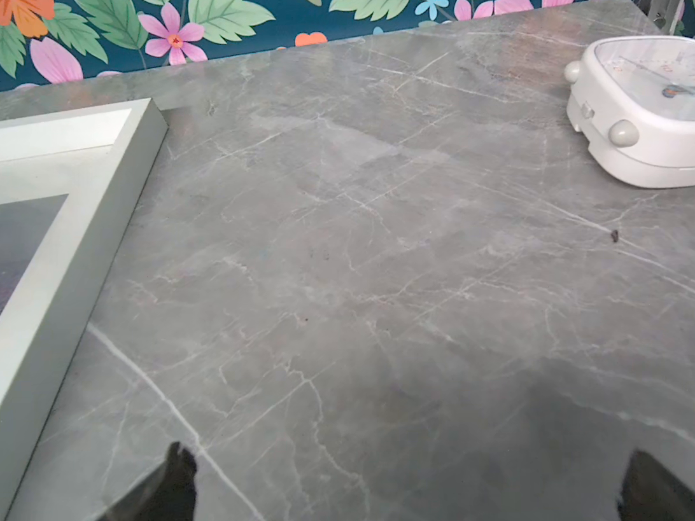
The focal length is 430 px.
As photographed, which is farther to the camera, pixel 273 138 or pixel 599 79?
pixel 273 138

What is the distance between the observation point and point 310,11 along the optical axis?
40.3 cm

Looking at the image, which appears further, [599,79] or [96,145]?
[96,145]

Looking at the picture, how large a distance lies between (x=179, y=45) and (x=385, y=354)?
384 millimetres

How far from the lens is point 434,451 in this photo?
171 mm

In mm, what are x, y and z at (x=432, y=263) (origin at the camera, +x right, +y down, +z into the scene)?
(47, 1, 222)

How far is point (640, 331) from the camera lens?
0.177 meters

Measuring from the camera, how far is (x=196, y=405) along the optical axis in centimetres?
20.6

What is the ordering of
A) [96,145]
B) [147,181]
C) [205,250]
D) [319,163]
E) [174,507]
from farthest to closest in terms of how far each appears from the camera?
1. [96,145]
2. [147,181]
3. [319,163]
4. [205,250]
5. [174,507]

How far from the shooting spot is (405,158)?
276mm

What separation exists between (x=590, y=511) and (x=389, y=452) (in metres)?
0.075

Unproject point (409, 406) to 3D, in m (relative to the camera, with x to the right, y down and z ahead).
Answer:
(0.028, 0.058, 0.183)

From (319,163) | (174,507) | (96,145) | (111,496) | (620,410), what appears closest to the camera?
(174,507)

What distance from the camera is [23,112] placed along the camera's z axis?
40.5 centimetres

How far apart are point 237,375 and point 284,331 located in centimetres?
2.8

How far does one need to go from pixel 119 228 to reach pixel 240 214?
0.074m

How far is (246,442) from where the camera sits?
7.50 inches

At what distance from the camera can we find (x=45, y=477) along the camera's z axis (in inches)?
7.98

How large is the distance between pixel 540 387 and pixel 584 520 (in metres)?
0.046

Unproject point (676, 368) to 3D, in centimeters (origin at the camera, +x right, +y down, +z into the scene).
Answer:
(13.8, 4.3, 16.5)

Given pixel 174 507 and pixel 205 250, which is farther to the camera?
pixel 205 250

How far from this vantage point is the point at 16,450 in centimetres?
20.4

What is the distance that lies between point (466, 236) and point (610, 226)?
0.249 feet
